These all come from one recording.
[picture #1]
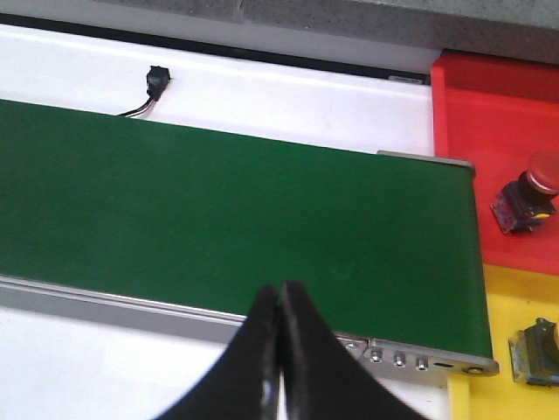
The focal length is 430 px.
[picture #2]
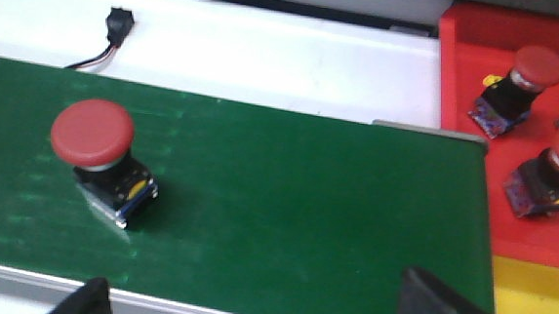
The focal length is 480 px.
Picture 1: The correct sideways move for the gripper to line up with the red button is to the right.
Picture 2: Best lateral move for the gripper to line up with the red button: left.
